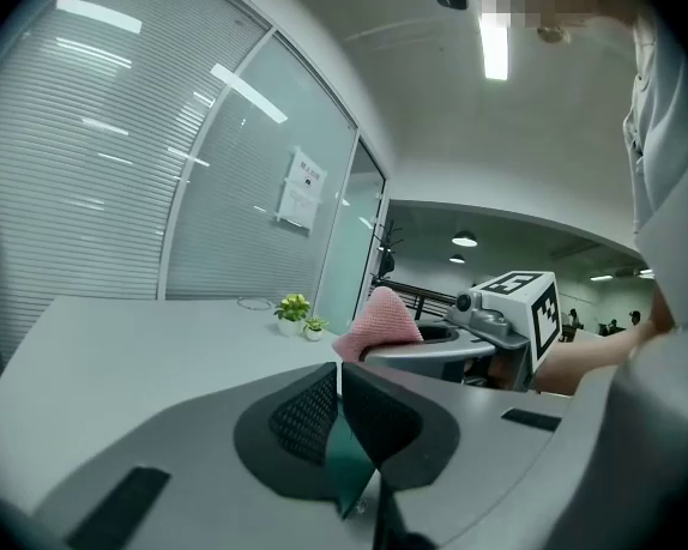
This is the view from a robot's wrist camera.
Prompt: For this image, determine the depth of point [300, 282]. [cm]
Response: About 126.4 cm.

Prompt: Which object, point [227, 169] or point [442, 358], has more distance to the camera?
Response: Point [227, 169] is farther.

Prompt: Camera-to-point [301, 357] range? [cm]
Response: Somewhere near 50.3 cm.

